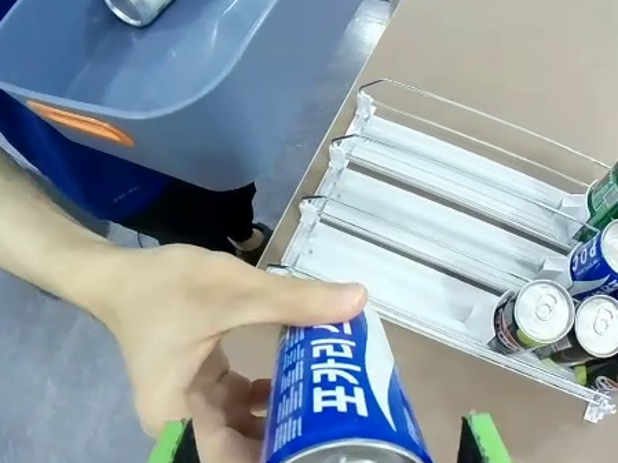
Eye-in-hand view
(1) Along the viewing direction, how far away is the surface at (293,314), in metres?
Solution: From the lens, the surface at (293,314) is about 0.208 m away.
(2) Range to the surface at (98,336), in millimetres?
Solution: The surface at (98,336) lies at roughly 1429 mm from the camera.
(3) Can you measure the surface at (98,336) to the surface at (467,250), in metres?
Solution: The distance from the surface at (98,336) to the surface at (467,250) is 1.279 m.
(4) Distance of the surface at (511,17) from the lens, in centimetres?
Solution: The distance between the lens and the surface at (511,17) is 61.2 cm.
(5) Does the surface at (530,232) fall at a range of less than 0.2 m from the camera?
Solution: No
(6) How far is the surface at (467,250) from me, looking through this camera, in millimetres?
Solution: The surface at (467,250) has a depth from the camera of 501 mm.
